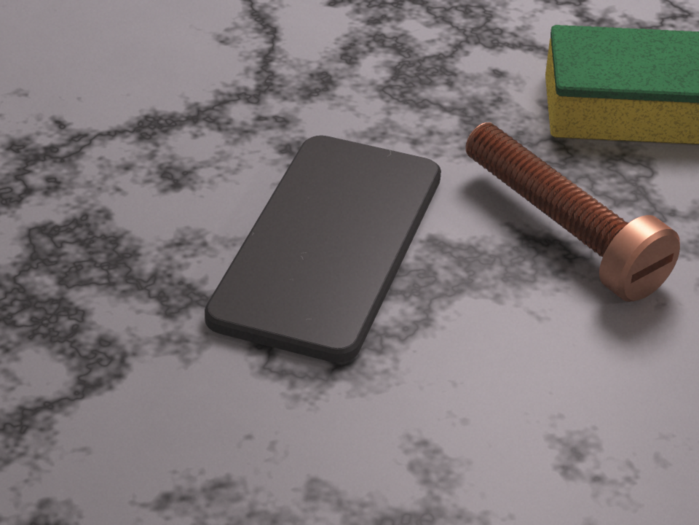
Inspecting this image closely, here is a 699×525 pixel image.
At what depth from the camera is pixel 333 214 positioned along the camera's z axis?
0.784 meters

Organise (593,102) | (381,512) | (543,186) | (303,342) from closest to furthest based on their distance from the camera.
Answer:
(381,512), (303,342), (543,186), (593,102)

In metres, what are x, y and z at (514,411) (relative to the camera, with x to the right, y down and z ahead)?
(0.068, 0.062, 0.702)

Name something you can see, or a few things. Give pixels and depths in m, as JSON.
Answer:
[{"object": "phone", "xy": [325, 249], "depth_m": 0.764}]

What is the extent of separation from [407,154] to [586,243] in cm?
10.7

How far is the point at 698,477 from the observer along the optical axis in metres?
0.677

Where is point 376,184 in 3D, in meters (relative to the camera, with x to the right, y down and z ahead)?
(0.013, -0.037, 0.802)

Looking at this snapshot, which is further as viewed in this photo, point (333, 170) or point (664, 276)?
point (333, 170)

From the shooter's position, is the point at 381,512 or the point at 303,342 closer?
the point at 381,512

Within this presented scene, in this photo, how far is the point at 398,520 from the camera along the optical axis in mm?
655

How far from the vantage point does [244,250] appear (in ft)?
2.500

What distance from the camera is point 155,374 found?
2.335ft

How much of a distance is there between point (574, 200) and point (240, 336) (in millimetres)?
166

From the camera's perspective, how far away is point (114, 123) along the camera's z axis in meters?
0.846

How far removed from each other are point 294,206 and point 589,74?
167 millimetres

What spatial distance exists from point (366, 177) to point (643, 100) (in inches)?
5.68

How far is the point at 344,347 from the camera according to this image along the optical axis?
71.6 centimetres

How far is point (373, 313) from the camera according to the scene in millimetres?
735
